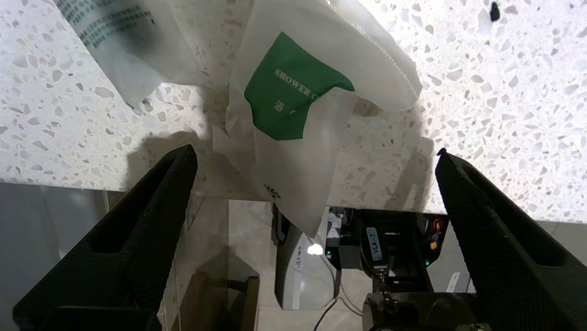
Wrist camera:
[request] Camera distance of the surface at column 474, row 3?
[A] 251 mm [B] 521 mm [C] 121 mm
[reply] [C] 121 mm
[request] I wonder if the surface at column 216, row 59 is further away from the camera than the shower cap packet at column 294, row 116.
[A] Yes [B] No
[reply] [A] Yes
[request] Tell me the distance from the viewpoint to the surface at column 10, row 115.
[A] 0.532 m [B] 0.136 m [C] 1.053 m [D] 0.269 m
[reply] [B] 0.136 m
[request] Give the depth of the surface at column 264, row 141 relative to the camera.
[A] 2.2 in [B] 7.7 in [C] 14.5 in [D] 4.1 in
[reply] [D] 4.1 in
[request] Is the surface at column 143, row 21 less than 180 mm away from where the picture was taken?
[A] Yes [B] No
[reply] [A] Yes
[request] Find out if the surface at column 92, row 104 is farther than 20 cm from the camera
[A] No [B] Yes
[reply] [A] No
